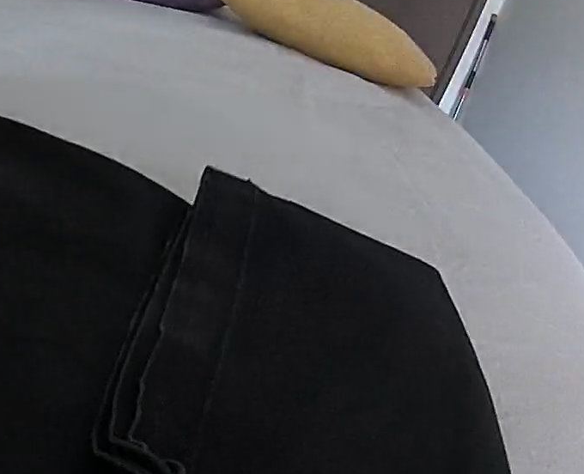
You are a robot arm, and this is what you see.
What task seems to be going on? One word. Folding
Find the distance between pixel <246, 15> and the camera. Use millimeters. About 991 millimetres
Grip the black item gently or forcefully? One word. Gently
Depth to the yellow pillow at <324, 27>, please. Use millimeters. About 946 millimetres
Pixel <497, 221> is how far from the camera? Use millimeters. About 483 millimetres
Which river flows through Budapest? The Danube
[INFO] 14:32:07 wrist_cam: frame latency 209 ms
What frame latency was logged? The logged frame latency was 209 ms.
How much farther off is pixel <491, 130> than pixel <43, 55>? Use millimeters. About 2244 millimetres
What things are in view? A folded black garment, a yellow pillow, part of a purple cushion, a pale bed-like surface, a grey wall and a thin dark pole are in view.
